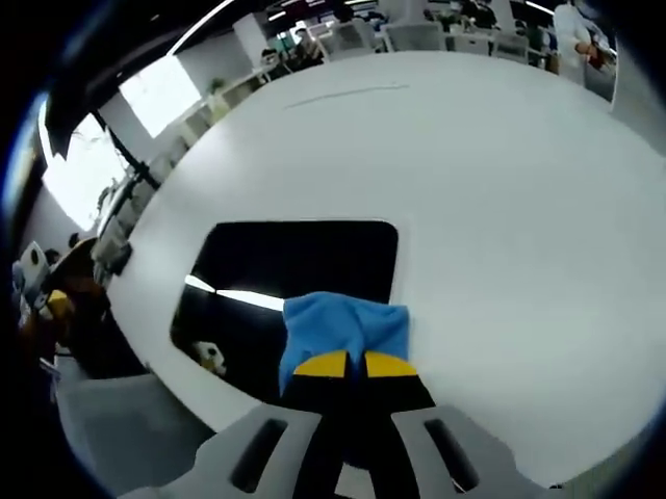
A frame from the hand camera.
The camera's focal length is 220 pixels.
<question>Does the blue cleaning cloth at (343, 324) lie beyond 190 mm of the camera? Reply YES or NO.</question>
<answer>NO</answer>
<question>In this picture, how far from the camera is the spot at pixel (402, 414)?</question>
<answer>approximately 70 mm</answer>
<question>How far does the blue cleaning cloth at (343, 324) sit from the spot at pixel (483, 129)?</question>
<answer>approximately 294 mm</answer>
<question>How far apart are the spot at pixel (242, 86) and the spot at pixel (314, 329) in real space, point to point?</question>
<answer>approximately 4623 mm</answer>
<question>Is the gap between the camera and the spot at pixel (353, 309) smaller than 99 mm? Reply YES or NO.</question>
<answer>NO</answer>
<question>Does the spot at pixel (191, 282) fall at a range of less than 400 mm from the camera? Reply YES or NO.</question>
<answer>YES</answer>
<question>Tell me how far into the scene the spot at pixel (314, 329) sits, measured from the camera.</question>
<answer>approximately 125 mm</answer>
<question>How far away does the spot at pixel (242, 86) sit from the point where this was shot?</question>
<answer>approximately 2896 mm</answer>
